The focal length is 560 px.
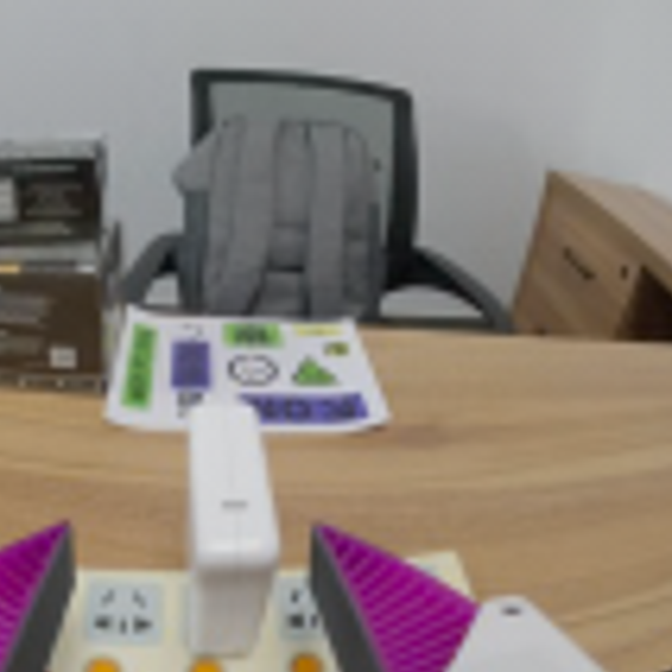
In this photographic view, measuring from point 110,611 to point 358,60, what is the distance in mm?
1445

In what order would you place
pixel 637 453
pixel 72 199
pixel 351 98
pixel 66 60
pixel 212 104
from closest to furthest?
pixel 72 199, pixel 637 453, pixel 212 104, pixel 351 98, pixel 66 60

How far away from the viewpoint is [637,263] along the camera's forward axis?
94.0 cm

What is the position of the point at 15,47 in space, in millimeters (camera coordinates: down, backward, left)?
(-763, -1119, 785)

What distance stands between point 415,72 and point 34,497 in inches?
57.16

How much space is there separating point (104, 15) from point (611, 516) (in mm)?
1440

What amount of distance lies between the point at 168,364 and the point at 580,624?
340 millimetres

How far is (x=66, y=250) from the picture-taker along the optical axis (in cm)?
30.5

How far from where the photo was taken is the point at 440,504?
337mm

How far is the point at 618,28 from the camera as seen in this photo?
1.408 metres

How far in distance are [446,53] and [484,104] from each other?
19.2 cm

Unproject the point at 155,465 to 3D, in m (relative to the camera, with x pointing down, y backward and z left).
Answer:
(0.080, -0.317, 0.106)

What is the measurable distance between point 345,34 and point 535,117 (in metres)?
0.644

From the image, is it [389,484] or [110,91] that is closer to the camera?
[389,484]

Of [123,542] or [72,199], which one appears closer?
[123,542]

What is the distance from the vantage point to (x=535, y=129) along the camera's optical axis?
1.566m

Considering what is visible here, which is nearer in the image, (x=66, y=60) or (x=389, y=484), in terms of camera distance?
(x=389, y=484)

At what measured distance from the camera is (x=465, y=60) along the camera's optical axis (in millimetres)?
1409

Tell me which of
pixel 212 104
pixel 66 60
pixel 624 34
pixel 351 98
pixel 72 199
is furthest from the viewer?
pixel 624 34

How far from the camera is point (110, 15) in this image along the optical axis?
114.5cm

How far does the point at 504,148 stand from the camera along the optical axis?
158.2 centimetres

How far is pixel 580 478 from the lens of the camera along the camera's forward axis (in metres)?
0.376

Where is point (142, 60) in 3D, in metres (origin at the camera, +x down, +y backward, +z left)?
(-0.713, -1.235, 0.461)
